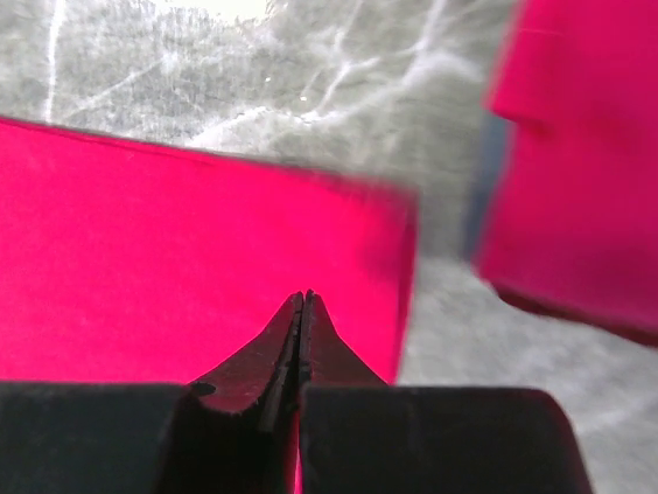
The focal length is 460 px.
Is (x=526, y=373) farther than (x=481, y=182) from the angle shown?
Yes

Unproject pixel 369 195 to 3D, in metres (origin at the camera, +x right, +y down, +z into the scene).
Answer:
(0.015, -0.019, 0.170)

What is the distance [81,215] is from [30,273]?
4.5cm

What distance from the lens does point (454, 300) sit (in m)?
0.185

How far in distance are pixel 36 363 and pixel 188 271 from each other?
10.9 cm

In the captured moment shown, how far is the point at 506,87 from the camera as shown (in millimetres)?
84

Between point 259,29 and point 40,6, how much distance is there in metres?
0.078

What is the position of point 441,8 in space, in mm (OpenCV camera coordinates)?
(35, -73, 141)

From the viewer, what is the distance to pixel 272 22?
149 millimetres

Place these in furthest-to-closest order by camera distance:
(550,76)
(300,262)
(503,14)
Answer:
(300,262)
(503,14)
(550,76)

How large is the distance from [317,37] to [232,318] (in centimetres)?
12.0

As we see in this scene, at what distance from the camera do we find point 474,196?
0.165m

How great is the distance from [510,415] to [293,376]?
0.059 m

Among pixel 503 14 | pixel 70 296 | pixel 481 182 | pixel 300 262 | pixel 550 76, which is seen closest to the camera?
pixel 550 76

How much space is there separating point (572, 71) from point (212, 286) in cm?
15.8

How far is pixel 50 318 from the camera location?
0.217 meters

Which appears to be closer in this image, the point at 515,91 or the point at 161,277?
the point at 515,91

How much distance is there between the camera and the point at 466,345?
7.60 inches

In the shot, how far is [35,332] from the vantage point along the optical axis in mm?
222

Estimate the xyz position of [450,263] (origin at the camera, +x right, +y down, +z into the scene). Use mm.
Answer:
(47, 6, 178)

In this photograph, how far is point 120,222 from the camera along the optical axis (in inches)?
7.42

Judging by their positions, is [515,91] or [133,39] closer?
[515,91]

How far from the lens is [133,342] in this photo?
216 mm
